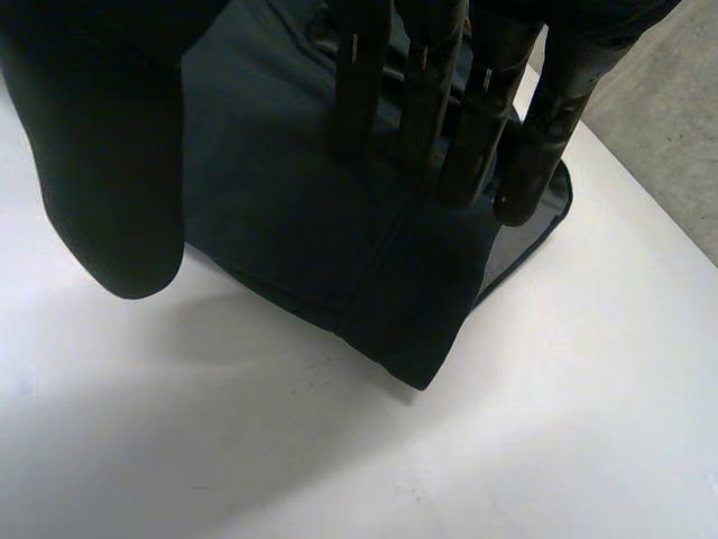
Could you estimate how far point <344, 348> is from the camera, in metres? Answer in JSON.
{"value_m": 0.169}
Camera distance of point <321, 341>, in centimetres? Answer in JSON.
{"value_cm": 16.5}
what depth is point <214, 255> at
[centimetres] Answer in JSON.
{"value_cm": 16.5}
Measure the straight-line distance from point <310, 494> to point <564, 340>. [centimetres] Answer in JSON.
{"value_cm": 17.7}
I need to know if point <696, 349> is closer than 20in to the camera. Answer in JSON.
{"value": true}
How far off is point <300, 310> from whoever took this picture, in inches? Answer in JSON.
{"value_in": 6.5}
